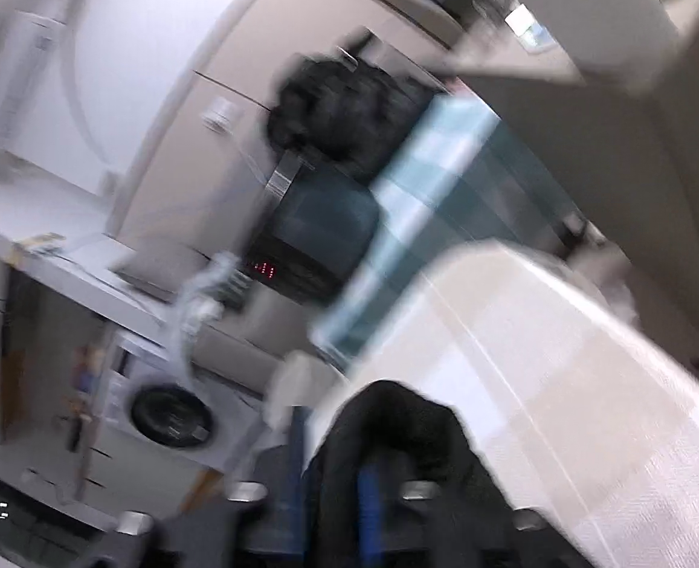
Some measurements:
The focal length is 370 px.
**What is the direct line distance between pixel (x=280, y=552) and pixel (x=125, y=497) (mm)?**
3174mm

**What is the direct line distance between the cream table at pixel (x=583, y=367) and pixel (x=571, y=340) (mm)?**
20mm

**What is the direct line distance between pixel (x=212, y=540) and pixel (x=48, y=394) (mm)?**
3228mm

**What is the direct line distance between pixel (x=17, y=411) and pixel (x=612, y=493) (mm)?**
3663mm

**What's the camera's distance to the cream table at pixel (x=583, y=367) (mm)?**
171mm

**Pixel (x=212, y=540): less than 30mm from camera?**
No

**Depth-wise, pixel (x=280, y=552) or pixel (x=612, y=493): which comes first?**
Pixel (x=280, y=552)

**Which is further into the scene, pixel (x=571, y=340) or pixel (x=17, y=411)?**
Pixel (x=17, y=411)

